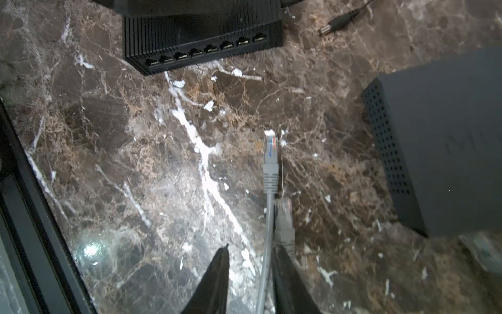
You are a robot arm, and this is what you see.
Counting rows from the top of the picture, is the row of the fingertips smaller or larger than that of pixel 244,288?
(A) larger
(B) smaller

B

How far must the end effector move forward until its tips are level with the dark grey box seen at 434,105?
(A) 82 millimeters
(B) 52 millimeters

B

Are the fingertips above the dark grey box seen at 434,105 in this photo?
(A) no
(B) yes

A

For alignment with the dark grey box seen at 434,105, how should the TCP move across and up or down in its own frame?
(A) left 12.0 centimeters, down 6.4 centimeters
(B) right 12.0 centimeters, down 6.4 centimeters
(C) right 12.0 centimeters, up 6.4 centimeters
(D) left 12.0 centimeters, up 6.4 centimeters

C

